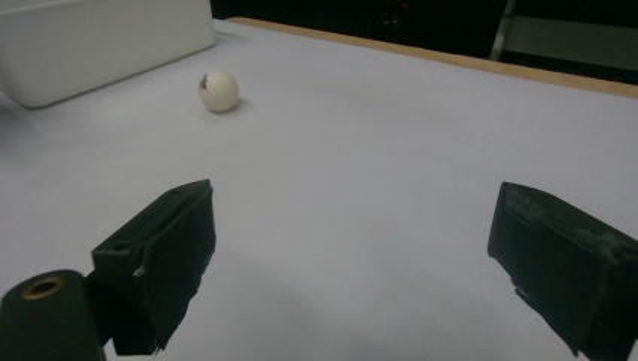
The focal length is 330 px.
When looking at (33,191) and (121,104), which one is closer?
(33,191)

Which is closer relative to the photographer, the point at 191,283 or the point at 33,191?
the point at 191,283

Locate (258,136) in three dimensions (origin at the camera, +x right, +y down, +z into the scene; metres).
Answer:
(-0.055, -0.040, 0.301)

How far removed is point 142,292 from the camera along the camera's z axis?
6.0 centimetres

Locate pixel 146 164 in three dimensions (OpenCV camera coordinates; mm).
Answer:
(-144, -13, 272)

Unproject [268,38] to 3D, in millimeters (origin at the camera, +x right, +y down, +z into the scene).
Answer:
(-81, -229, 528)

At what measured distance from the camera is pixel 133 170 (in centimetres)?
26.7

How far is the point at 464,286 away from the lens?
0.177m

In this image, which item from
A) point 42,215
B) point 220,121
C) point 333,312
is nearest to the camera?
point 333,312

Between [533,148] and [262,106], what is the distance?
256 millimetres

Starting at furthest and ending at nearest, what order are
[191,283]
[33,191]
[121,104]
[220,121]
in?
[121,104] → [220,121] → [33,191] → [191,283]

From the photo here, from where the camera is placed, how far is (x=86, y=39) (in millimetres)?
361

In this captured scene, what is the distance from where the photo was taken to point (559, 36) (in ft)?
4.443

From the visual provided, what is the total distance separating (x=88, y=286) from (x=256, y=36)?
54.1cm

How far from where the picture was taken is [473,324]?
0.530 ft

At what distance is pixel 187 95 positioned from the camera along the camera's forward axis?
373 mm

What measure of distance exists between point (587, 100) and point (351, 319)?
1.133ft

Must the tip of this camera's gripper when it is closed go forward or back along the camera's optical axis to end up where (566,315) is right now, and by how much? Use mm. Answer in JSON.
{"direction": "back", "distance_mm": 45}

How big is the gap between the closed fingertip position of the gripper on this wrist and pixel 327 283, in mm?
86

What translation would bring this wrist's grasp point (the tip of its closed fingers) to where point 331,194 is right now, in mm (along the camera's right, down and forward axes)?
(1, 4, 125)

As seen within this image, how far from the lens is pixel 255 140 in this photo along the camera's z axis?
0.295 m

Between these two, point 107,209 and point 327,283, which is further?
point 107,209

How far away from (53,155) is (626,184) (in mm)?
461

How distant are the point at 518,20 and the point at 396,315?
1.670 metres

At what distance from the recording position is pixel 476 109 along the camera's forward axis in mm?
326

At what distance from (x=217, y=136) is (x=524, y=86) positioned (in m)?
0.335

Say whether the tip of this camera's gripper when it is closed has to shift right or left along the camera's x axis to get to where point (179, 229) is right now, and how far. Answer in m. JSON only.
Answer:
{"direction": "left", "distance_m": 0.039}
